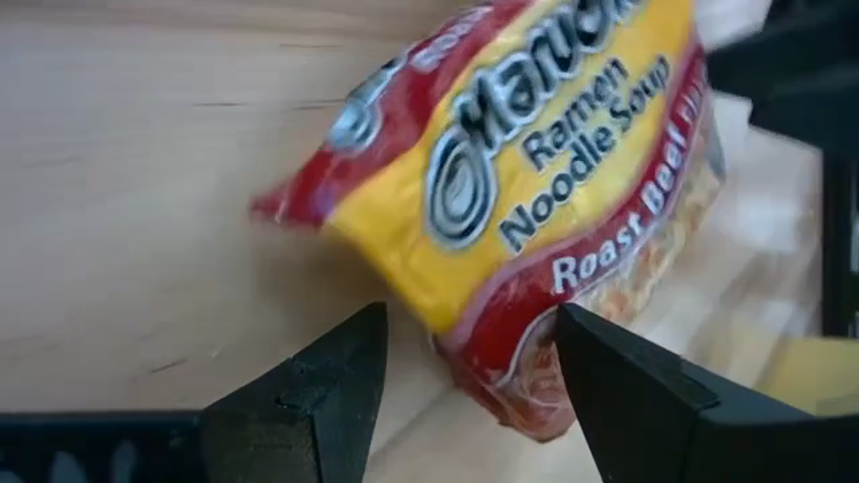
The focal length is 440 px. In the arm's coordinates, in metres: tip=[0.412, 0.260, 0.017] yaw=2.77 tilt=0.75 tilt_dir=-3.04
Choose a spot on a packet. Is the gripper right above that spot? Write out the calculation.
Packet: at (537, 189)
Where the gripper would land: (473, 321)
Offset right in the picture ≈ 0.002 m
Offset up in the picture ≈ 0.032 m
Picture right, in the arm's axes = (cos(yaw), sin(yaw)) = (cos(2.77), sin(2.77)) = (-0.932, 0.363)
Picture up, in the arm's axes = (-sin(yaw), cos(yaw)) = (-0.363, -0.932)
Move = offset right · picture right + offset up · picture up = 0.002 · (-0.932, 0.363) + 0.032 · (-0.363, -0.932) = (-0.013, -0.029) m
Goal = tip + move = (0.412, 0.260) + (-0.013, -0.029) = (0.399, 0.231) m
Length of the move = √((-0.013)² + (-0.029)²) = 0.032 m
Lined up (within 0.02 m)? 0.032 ≥ 0.02, so no
